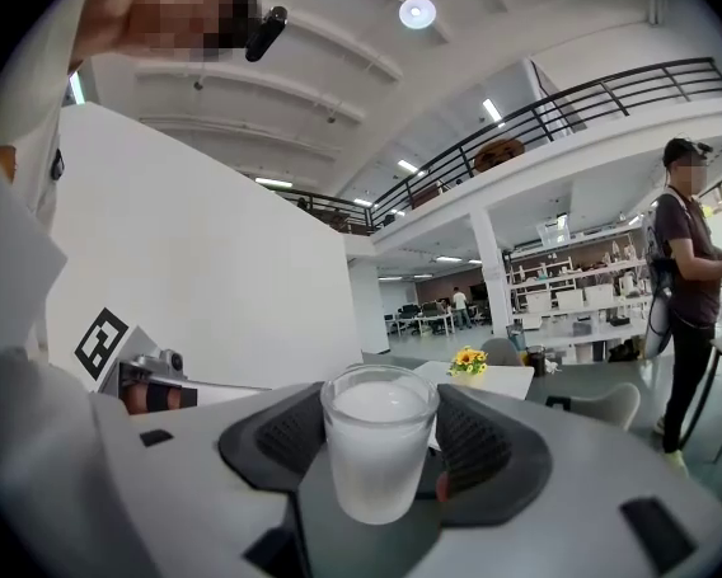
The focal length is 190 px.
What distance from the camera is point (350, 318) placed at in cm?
185.0

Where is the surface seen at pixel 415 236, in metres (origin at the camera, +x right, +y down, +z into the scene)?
(0.979, -0.961, 3.356)

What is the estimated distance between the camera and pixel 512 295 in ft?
8.383

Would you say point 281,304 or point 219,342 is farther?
point 281,304

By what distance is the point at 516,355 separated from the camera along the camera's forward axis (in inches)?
41.00

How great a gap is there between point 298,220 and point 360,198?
6.119m

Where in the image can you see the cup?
(378, 468)

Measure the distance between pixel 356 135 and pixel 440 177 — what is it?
317.9 cm

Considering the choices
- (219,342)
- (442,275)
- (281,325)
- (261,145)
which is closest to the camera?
(219,342)

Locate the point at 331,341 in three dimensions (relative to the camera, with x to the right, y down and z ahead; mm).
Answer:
(-259, 446, 1608)

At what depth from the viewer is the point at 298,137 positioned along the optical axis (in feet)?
15.031

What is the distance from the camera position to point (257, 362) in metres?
1.128

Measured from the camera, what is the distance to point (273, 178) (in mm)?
5679

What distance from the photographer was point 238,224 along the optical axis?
4.224 ft

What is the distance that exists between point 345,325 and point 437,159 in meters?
3.331

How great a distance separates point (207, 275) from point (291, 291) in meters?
0.604

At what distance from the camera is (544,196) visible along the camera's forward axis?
218.5 cm

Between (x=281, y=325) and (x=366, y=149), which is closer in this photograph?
(x=281, y=325)
